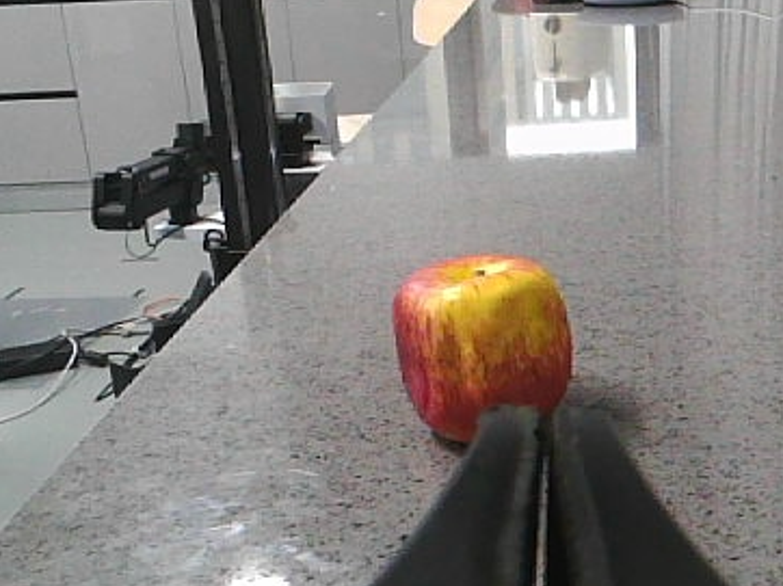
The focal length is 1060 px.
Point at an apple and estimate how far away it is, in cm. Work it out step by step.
Position in the image: (485, 338)
Endpoints: (401, 363), (568, 326)
Size in the image = √((568 − 401)² + (363 − 326)²) = 171 px
True size ≈ 6.6 cm
Depth = focal length × true size ÷ size in the image = 1060 × 6.6 ÷ 171 = 40.9 cm
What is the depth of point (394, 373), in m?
0.487
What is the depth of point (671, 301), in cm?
55.6
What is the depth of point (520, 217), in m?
0.725
